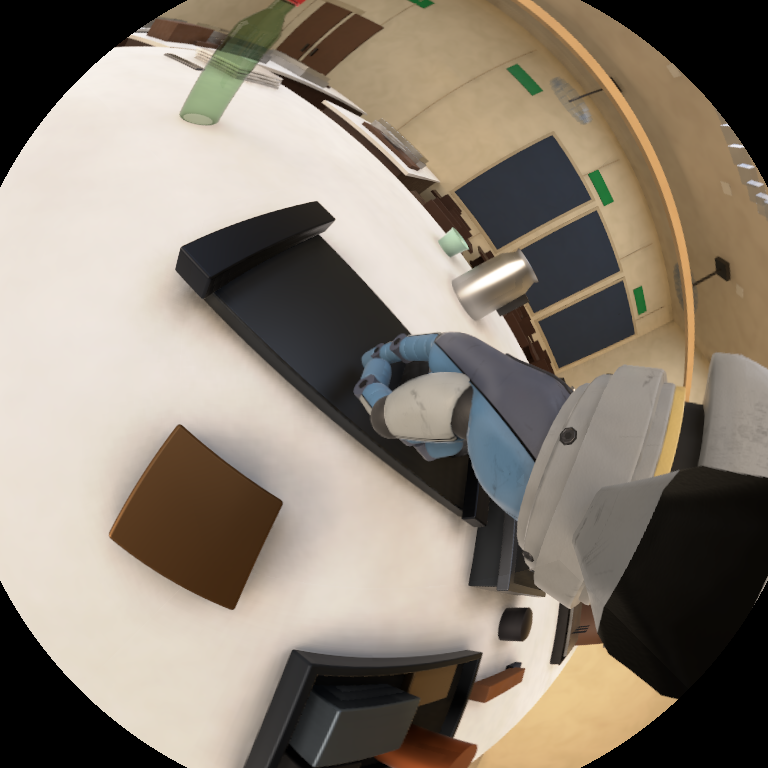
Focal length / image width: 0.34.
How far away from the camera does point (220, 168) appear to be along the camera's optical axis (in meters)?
0.17

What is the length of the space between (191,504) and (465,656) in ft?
0.88

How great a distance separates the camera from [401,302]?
316 mm

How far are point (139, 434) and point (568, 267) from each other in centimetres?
507.7

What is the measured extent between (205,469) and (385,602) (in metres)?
0.16

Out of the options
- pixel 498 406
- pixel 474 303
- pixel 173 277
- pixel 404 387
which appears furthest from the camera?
pixel 474 303

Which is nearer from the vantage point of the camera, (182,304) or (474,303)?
(182,304)

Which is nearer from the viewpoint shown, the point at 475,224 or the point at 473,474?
the point at 473,474

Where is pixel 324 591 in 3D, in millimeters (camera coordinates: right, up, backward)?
(-36, -126, -119)

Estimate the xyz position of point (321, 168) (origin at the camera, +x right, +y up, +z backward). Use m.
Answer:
(-0.103, 0.355, -0.317)

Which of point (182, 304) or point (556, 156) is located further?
point (556, 156)

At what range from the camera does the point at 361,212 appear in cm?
34.5

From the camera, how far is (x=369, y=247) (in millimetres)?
314

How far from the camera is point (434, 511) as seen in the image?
0.22m

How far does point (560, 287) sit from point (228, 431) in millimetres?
5098

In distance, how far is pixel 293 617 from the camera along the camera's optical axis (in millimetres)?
98

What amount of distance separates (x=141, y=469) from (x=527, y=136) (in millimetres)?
4849

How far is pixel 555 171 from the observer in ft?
7.85

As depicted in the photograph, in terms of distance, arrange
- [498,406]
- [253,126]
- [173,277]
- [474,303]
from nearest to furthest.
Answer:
[498,406] < [173,277] < [253,126] < [474,303]

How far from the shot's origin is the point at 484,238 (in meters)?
3.62

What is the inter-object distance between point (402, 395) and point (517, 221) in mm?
4581

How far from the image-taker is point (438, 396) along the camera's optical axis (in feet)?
0.27

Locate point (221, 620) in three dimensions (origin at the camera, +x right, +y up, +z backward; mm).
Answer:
(-81, -118, -72)
